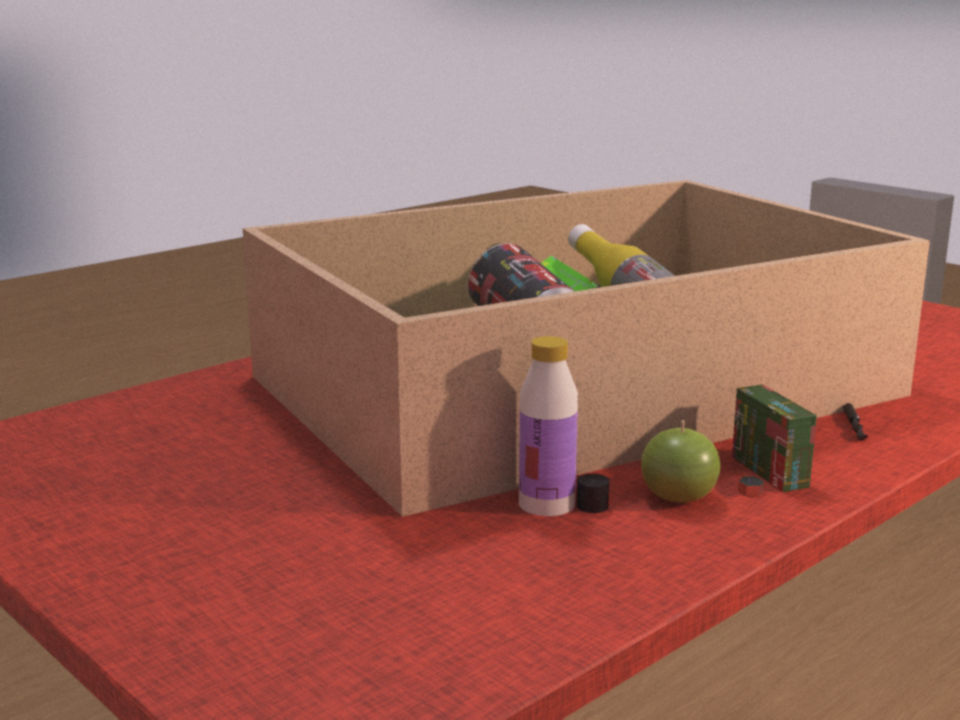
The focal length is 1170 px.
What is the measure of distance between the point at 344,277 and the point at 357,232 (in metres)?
0.05

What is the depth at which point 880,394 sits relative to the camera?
123.5cm

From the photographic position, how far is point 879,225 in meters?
3.58

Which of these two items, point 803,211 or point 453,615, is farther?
point 803,211

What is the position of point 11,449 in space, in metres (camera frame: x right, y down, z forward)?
(-0.450, 0.086, 1.125)

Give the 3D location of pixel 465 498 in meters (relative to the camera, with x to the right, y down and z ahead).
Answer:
(-0.013, 0.120, 1.014)

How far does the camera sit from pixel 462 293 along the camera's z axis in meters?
1.41

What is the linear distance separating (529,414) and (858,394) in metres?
0.43

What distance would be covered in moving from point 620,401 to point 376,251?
40.0 centimetres

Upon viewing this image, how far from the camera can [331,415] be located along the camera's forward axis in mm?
1106

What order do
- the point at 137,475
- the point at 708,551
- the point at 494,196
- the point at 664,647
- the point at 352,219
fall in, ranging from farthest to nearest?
1. the point at 494,196
2. the point at 352,219
3. the point at 137,475
4. the point at 708,551
5. the point at 664,647

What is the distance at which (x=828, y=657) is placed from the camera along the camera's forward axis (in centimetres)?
246.1

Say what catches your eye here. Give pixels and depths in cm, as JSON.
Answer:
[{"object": "cylinder", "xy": [592, 493], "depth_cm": 98.7}, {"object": "box", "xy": [774, 437], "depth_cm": 103.2}]

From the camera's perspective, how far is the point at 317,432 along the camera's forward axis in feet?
3.77

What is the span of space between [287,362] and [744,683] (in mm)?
1529

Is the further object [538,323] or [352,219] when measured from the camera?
[352,219]

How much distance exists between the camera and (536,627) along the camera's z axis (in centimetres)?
82.4

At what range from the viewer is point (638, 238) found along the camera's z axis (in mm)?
1511
